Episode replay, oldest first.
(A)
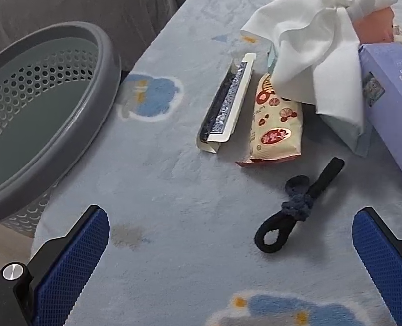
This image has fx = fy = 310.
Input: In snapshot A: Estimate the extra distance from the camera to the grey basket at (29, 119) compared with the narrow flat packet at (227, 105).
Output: 0.19 m.
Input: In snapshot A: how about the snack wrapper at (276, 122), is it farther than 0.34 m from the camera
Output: No.
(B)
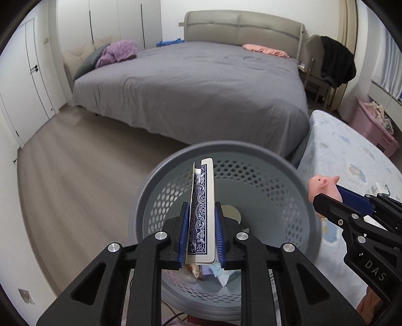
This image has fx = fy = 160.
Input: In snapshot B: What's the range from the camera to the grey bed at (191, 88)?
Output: 0.46 m.
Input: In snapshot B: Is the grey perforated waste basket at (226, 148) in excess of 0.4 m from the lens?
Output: No.
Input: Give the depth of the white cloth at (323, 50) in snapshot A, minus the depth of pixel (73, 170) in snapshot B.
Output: -0.65 m.
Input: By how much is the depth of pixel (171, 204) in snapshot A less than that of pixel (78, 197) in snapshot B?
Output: 0.49 m.
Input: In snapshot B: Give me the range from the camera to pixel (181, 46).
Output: 1.37 m.
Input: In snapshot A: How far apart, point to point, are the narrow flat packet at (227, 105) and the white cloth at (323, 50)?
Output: 0.08 m.
